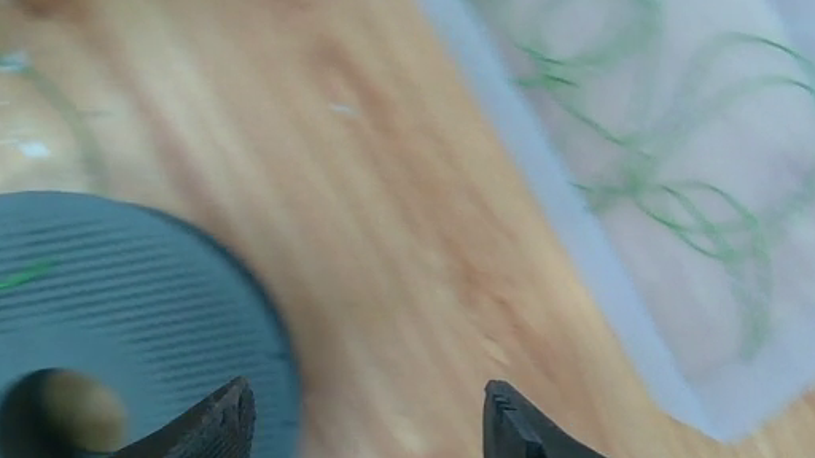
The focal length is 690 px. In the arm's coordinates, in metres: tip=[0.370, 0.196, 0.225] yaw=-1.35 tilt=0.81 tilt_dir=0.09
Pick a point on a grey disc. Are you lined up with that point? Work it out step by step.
Grey disc: pixel (148, 315)
Where the gripper would land if lowered vertically: (330, 317)
Gap right in the picture ≈ -0.077 m
Gap up in the picture ≈ 0.007 m
Picture right, in the arm's axes = (cos(yaw), sin(yaw)) = (cos(-1.35), sin(-1.35)) = (0.219, -0.976)
Picture up, in the arm's axes = (-sin(yaw), cos(yaw)) = (0.976, 0.219)
Move = gap right × picture right + gap up × picture up = -0.077 × (0.219, -0.976) + 0.007 × (0.976, 0.219) = (-0.010, 0.077) m
Goal = tip + move = (0.370, 0.196) + (-0.010, 0.077) = (0.360, 0.273) m
Distance to move = √((-0.010)² + 0.077²) = 0.078 m
Lined up (within 0.02 m)? 0.078 ≥ 0.02, so no
